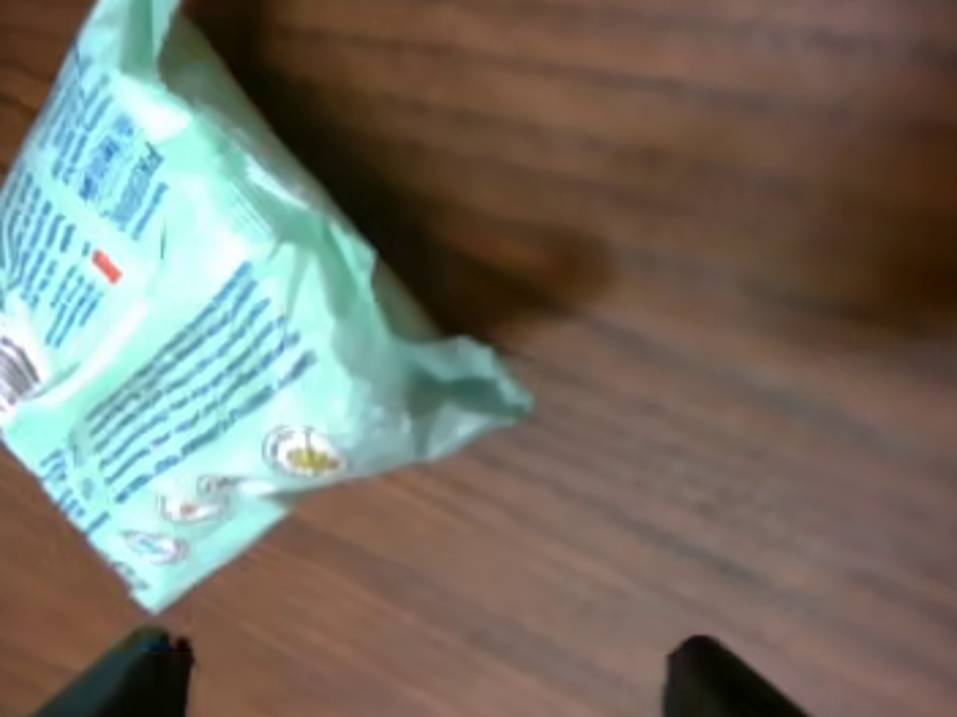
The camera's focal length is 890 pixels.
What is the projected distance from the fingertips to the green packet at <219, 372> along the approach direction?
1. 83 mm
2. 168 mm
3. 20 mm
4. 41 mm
4
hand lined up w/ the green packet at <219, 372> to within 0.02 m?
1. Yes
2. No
2
